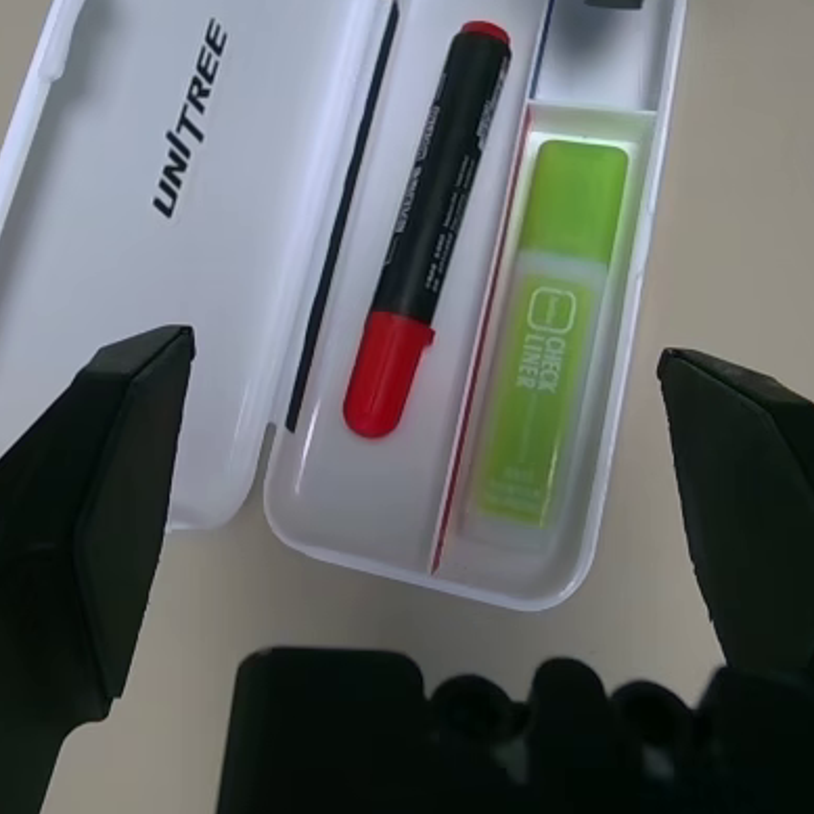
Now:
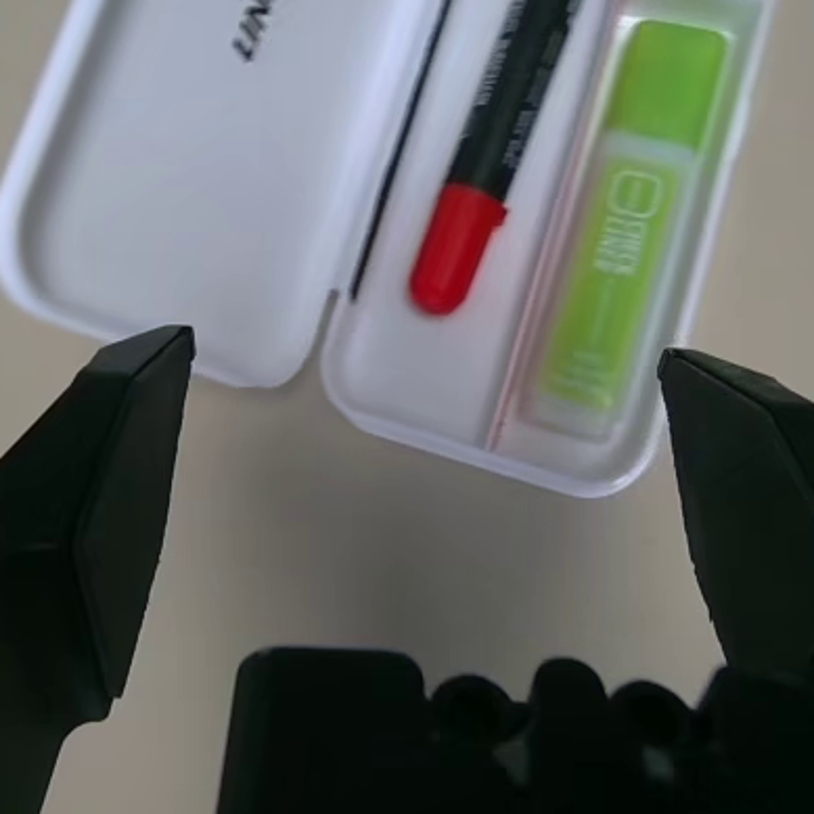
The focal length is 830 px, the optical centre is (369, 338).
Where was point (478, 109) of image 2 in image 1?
[397, 237]
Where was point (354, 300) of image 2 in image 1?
[292, 430]
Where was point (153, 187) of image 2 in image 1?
[80, 351]
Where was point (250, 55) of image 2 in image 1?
[170, 211]
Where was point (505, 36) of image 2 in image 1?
[417, 164]
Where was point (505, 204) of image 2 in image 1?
[431, 326]
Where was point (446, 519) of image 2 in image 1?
[395, 644]
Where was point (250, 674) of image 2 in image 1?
on the gripper
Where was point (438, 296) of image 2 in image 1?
[372, 420]
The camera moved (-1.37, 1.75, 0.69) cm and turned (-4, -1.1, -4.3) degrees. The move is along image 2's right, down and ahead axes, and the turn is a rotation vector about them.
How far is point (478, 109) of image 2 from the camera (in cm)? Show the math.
Match in image 1: (397, 237)
Lens distortion: small
With the camera's turn undone = (397, 237) rotated by (4, 1.1, 4.3) degrees = (423, 181)
Shift in y = 181 − 109 = 72 px
Pixels from centre = 181 − 338 = -157 px
Depth = (focal length × move down − pixels from centre × move ahead) / shift = (830 × 1.75 − (-157) × 0.69) / 72 = (1452.5 − (-108.33)) / 72 = 1560.83 / 72 = 21.7 cm
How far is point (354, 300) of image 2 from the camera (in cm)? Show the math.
Match in image 1: (292, 430)
Lens distortion: small
With the camera's turn undone = (292, 430) rotated by (4, 1.1, 4.3) degrees = (304, 366)
Shift in y = 366 − 300 = 66 px
Pixels from centre = 366 − 338 = 28 px
Depth = (focal length × move down − pixels from centre × move ahead) / shift = (830 × 1.75 − 28 × 0.69) / 66 = (1452.5 − 19.32) / 66 = 1433.18 / 66 = 21.7 cm
